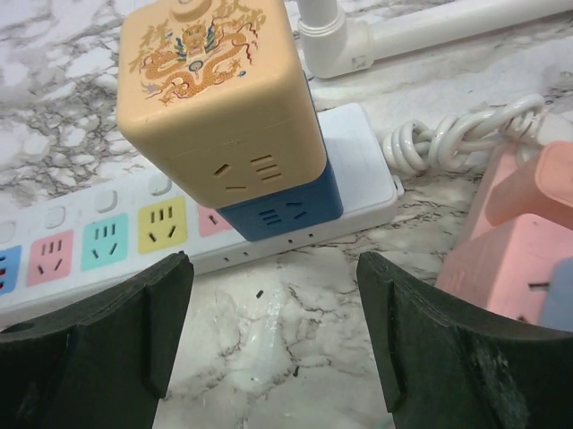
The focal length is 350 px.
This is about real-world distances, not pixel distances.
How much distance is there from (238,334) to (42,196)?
223 millimetres

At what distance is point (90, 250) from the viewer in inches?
8.98

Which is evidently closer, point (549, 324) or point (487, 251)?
point (549, 324)

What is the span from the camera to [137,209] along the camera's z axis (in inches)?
9.19

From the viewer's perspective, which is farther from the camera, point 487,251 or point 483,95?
point 483,95

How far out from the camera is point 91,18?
40.1 cm

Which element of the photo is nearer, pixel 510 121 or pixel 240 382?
pixel 510 121

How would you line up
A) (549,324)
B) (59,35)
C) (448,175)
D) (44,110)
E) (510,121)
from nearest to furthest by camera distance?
(549,324)
(510,121)
(448,175)
(44,110)
(59,35)

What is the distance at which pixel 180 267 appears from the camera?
135 millimetres

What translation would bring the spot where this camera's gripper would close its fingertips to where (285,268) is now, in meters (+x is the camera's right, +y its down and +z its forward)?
(0.004, 0.014, 0.076)

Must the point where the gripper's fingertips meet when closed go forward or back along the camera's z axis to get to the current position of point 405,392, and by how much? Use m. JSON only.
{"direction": "back", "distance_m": 0.054}

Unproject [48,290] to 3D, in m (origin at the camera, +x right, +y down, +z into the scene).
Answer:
(-0.152, 0.047, 0.220)

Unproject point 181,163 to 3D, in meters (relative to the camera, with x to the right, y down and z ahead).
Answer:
(-0.037, -0.018, 0.121)

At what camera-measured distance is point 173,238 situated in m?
0.217

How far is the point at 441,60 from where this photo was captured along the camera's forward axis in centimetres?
26.3

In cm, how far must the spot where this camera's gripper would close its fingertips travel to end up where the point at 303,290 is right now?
7.4

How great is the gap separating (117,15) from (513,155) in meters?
0.421

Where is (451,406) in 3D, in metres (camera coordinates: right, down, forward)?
(0.032, 0.038, 0.069)

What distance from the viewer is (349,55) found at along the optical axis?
25.4cm

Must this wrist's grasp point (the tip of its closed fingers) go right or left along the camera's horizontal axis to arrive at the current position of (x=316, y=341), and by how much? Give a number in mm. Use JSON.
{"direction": "right", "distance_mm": 22}

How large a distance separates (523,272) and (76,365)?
13.1cm

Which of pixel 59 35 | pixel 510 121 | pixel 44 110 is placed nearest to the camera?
pixel 510 121

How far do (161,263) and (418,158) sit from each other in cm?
15.3

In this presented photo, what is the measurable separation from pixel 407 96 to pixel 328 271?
0.470 ft

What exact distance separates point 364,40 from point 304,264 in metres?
0.165

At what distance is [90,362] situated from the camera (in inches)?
2.96

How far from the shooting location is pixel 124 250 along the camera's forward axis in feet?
0.726
